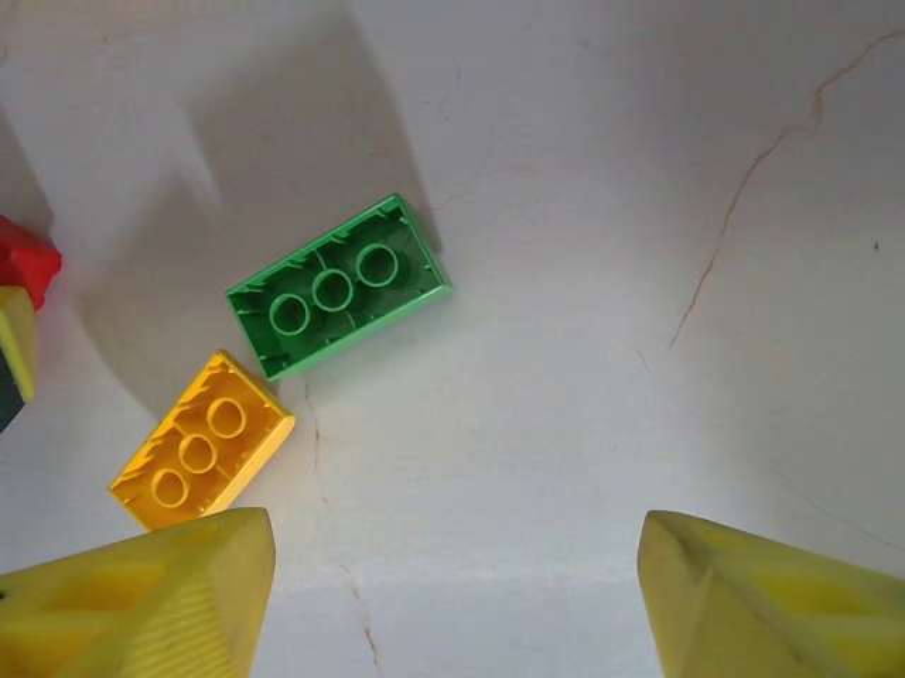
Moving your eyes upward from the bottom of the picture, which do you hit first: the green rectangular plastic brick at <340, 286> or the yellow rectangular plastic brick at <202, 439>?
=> the yellow rectangular plastic brick
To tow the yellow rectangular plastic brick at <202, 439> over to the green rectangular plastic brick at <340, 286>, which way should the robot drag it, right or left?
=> right
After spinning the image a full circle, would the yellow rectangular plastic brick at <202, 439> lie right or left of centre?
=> left
